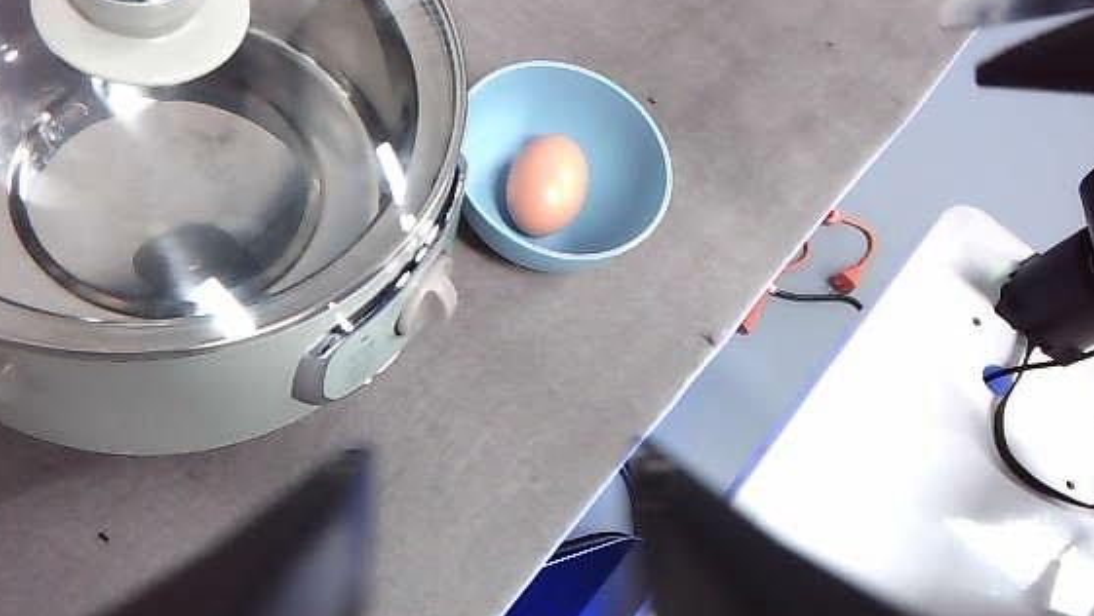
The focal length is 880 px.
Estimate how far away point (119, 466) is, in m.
0.398
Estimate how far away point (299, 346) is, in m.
0.314
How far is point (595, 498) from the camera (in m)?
0.440
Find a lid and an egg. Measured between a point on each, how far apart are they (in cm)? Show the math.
Lid: pixel (209, 162), depth ≈ 43.0 cm
Egg: pixel (548, 180), depth ≈ 46.8 cm
Difference across the image ≈ 16.7 cm
Depth difference = 46.8 − 43.0 = 3.8 cm
Distance = √(difference across the image² + depth difference²) = √(16.7² + 3.8²) = 17.1 cm
